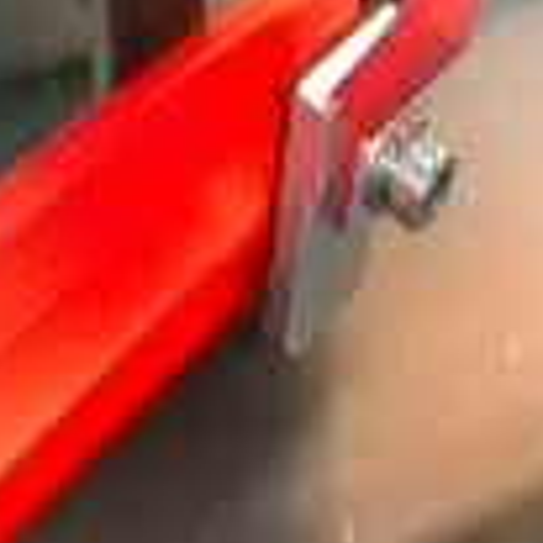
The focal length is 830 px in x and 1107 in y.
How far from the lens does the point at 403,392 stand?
15.5 centimetres

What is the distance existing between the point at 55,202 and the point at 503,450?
85mm

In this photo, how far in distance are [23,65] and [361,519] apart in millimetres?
102

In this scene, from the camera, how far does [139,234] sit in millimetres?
134

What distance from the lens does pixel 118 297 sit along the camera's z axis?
0.416 ft

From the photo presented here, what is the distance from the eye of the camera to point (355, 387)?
15.5 centimetres

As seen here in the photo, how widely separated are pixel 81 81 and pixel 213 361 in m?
0.063

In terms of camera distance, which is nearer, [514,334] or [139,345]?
[139,345]

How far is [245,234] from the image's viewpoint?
138mm

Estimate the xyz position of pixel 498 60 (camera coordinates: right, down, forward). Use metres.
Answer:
(0.055, -0.038, 0.216)

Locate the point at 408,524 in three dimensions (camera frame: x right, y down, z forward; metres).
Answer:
(0.023, 0.032, 0.140)

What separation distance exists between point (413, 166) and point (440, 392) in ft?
0.145

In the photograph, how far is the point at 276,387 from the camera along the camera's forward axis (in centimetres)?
15.2

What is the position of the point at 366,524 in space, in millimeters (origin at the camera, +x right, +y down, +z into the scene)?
(16, 32, 139)

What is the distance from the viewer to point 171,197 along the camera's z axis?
0.456ft

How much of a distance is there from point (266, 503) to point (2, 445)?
4.7cm

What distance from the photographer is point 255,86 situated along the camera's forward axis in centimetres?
14.9

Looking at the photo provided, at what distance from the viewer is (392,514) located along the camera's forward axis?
0.141 m

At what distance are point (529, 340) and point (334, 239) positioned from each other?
0.053 metres

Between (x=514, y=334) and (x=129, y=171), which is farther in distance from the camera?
(x=514, y=334)
